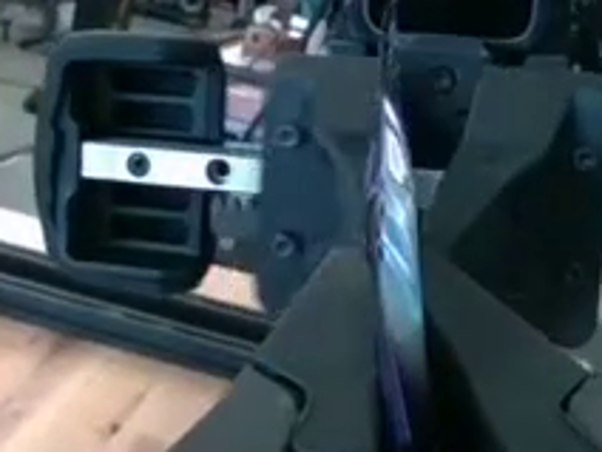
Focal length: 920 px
What's the distance to the surface at (367, 362) from the camera position? In mm, please.
78

What's the distance to the surface at (447, 46) from the camera position? In mm, please.
224

What's the distance to the surface at (160, 362) from the camera position? In mm, please.
609

What's the distance to the surface at (589, 206) from the camera position? In mm, please.
196

What's the distance to the surface at (458, 245) from the camera position? In mm, please.
157

